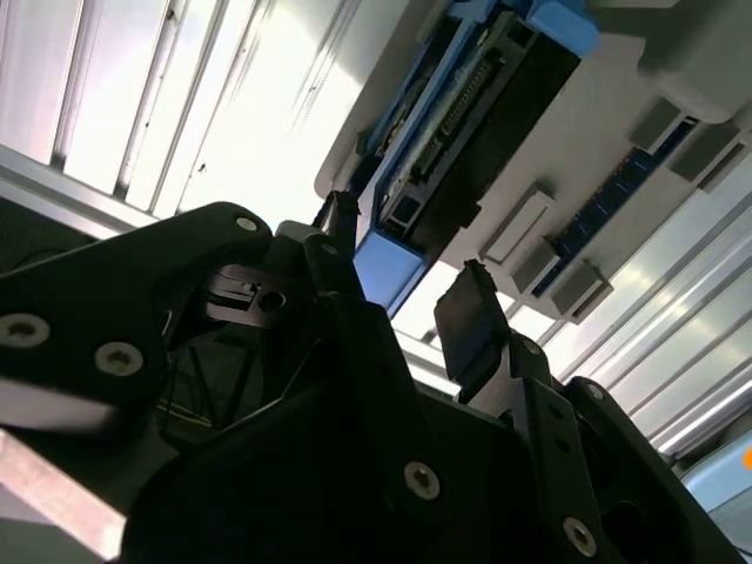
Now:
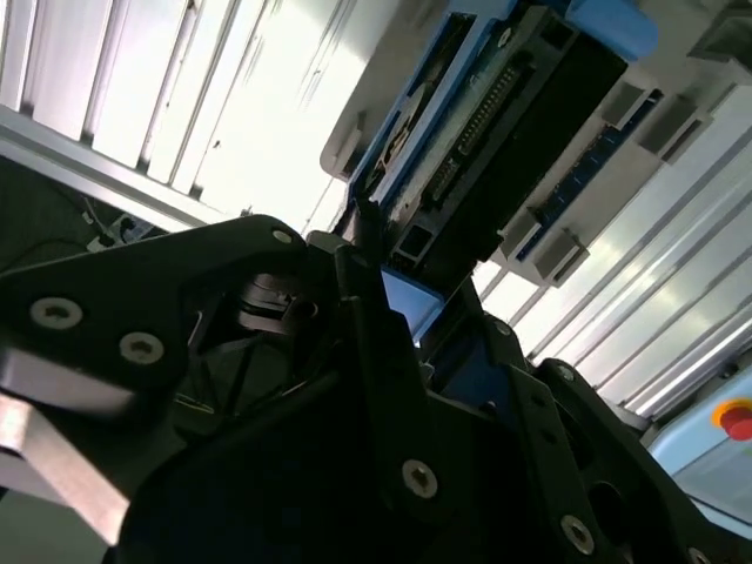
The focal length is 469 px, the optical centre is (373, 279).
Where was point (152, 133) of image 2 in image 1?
[130, 156]
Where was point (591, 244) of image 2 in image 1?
[614, 276]
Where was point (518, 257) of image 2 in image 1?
[534, 293]
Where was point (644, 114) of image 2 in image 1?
[680, 138]
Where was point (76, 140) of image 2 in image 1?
[46, 164]
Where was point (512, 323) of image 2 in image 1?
hidden
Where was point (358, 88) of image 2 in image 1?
[359, 107]
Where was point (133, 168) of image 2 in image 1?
[110, 194]
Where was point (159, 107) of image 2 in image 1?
[137, 127]
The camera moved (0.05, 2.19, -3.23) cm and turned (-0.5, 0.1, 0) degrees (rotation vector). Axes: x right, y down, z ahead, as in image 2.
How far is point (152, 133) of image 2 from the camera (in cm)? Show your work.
In image 1: (130, 156)
Lens distortion: small
Without the rotation = (130, 156) rotated by (0.5, -0.1, 0) degrees = (128, 152)
Disparity in x = 128 - 152 = -24 px
Pixels from centre = 128 - 373 = -245 px
Depth = (focal length * move right - pixels from centre * move ahead) / disparity = (469 * 0.05 - (-245) * (-3.23)) / (-24) = (23.45 - 791.35) / (-24) = -767.9 / (-24) = 32.0 cm
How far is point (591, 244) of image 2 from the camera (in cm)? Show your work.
In image 1: (614, 276)
Lens distortion: small
Without the rotation = (614, 276) rotated by (0.5, -0.1, 0) degrees = (613, 272)
Disparity in y = 272 - 244 = 28 px
Pixels from centre = 272 - 279 = -7 px
Depth = (focal length * move down - pixels from centre * move ahead) / disparity = (469 * 2.19 - (-7) * (-3.23)) / 28 = (1027.11 - 22.61) / 28 = 1004.5 / 28 = 35.9 cm
